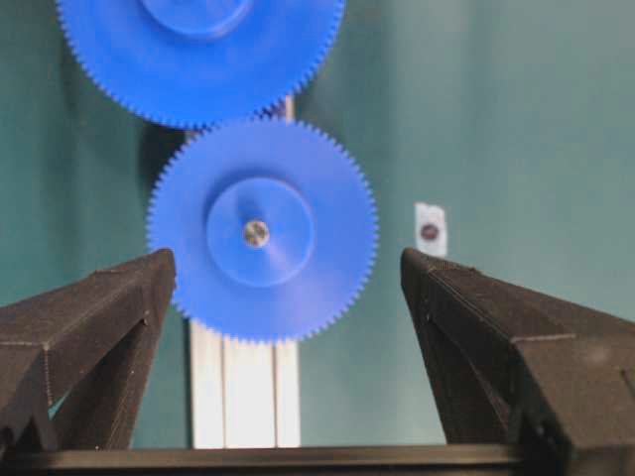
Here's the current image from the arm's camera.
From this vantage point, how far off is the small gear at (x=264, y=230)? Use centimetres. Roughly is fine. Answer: 32
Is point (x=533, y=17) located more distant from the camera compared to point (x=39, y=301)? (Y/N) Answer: Y
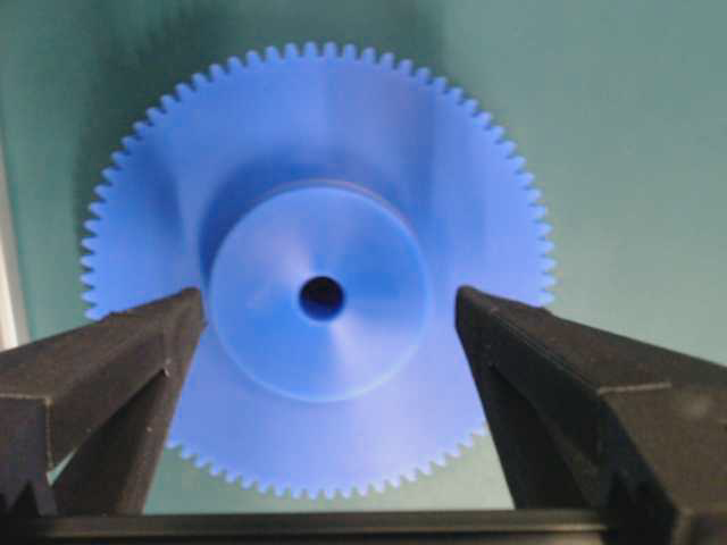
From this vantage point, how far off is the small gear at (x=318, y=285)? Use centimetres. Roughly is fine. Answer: 21
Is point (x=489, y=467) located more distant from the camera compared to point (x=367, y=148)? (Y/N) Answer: Y
